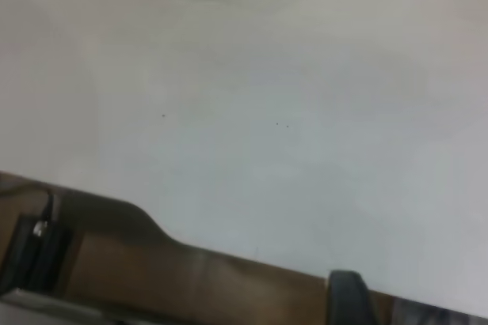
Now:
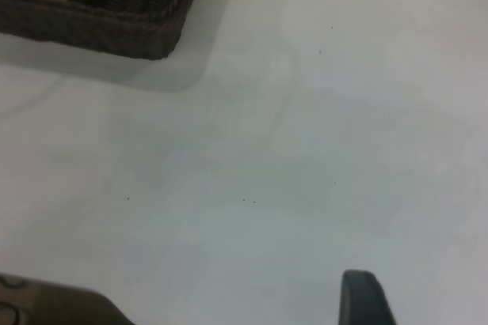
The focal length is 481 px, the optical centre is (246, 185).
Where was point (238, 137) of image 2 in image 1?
[276, 55]
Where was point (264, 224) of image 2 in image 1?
[297, 149]
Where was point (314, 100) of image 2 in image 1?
[360, 15]
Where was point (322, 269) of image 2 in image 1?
[350, 196]
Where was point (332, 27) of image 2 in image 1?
out of view
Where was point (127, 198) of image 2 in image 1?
[162, 115]
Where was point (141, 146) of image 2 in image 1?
[175, 60]
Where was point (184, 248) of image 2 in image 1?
[218, 169]
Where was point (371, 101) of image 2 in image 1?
[421, 19]
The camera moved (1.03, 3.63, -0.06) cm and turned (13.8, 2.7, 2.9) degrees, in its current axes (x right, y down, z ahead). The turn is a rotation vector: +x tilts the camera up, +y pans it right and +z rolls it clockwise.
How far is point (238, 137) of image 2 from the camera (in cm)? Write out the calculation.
Match in image 1: (276, 55)
Lens distortion: small
Corrected for the turn = (276, 55) rotated by (-13.8, -2.7, -2.9) degrees = (249, 173)
Shift in y = 173 − 137 = 36 px
Pixels from centre = 173 − 185 = -12 px
Depth = (focal length × move down − pixels from centre × move ahead) ÷ shift = (481 × 3.63 − (-12) × (-0.06)) ÷ 36 = (1746.03 − 0.72) ÷ 36 = 1745.31 ÷ 36 = 48.5 cm
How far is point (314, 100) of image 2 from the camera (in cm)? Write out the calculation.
Match in image 1: (360, 15)
Lens distortion: small
Corrected for the turn = (360, 15) rotated by (-13.8, -2.7, -2.9) degrees = (325, 134)
Shift in y = 134 − 100 = 34 px
Pixels from centre = 134 − 185 = -51 px
Depth = (focal length × move down − pixels from centre × move ahead) ÷ shift = (481 × 3.63 − (-51) × (-0.06)) ÷ 34 = (1746.03 − 3.06) ÷ 34 = 1742.97 ÷ 34 = 51.3 cm
